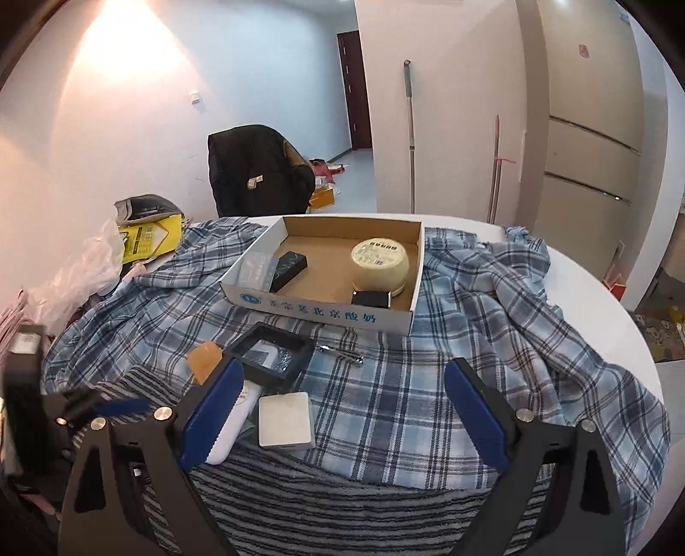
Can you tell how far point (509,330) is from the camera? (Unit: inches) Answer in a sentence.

Point (509,330) is at a depth of 9.2 in.

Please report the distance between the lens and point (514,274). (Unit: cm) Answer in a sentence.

Point (514,274) has a depth from the camera of 28.7 cm.

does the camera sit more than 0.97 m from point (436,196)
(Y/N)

Y.

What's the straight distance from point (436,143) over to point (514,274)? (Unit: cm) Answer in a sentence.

The distance of point (436,143) from point (514,274) is about 135.7 cm.

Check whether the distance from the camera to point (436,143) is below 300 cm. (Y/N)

Y.

